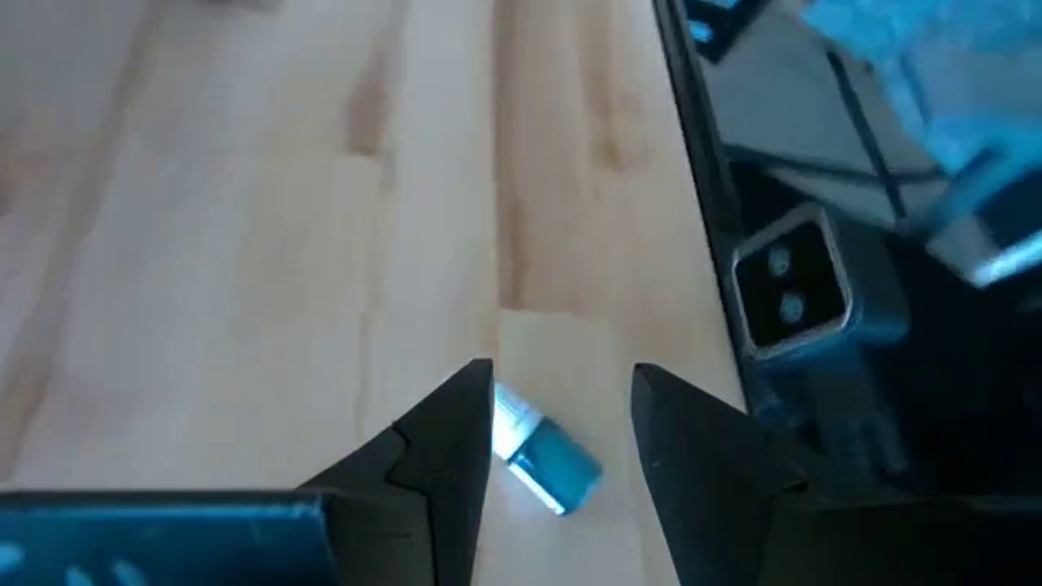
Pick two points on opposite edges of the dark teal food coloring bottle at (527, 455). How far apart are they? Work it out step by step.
Actual size ≈ 1.9 cm
Edge pixels: (511, 473), (557, 424)
Apparent size = √((557 - 511)² + (473 - 424)²) = 67 px
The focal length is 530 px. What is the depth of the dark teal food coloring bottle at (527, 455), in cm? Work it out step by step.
Distance from the camera = focal length × actual size / apparent size = 530 × 1.9 / 67 = 15.0 cm
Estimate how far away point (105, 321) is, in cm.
14.5
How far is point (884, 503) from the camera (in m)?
0.045
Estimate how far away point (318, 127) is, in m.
0.192
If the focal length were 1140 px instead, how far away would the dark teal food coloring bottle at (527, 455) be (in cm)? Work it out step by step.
Distance from the camera = focal length × actual size / apparent size = 1140 × 1.9 / 67 = 32.3 cm
